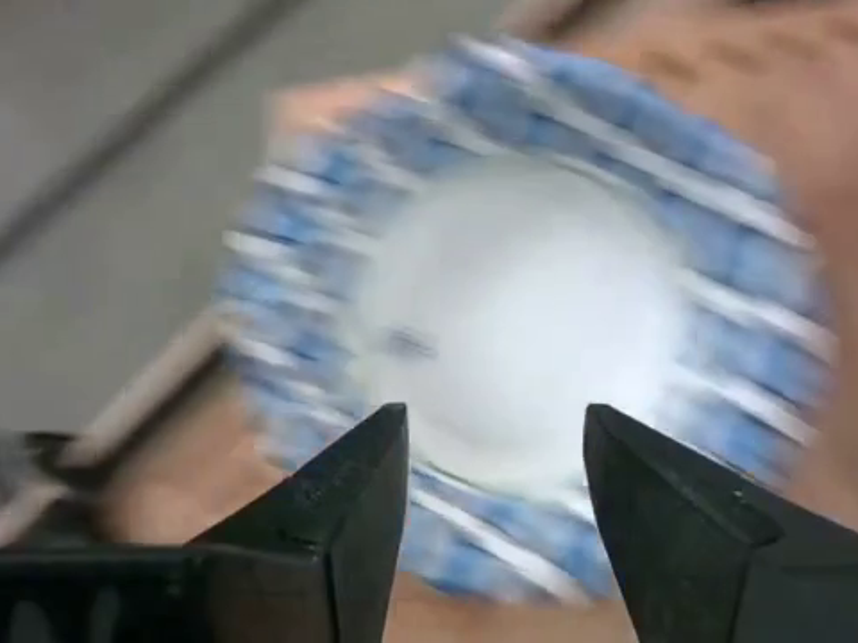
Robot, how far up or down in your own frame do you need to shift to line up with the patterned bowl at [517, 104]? Up by 60mm
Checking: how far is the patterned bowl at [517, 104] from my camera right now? 233mm
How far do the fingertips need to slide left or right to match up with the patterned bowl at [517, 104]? Right by 19mm
